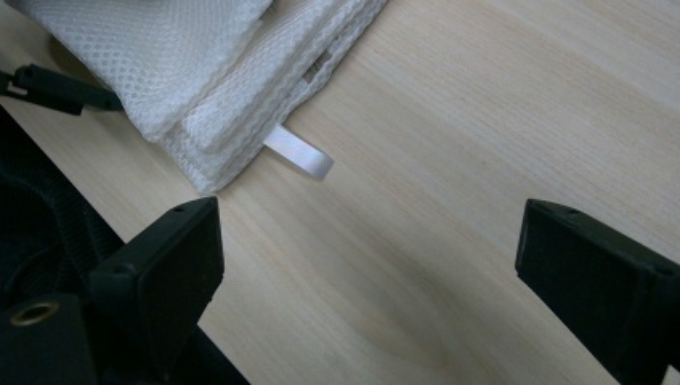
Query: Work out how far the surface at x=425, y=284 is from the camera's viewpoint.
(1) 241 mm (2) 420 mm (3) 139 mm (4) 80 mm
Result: (3)
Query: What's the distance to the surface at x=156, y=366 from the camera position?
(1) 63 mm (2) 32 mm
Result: (1)
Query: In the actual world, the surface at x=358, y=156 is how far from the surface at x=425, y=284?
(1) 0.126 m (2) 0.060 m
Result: (2)
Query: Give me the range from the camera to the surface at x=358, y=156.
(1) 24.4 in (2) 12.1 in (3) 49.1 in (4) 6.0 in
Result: (4)
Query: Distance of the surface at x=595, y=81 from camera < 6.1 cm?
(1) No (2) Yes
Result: (1)
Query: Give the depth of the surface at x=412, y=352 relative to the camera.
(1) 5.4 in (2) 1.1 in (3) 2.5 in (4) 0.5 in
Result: (1)
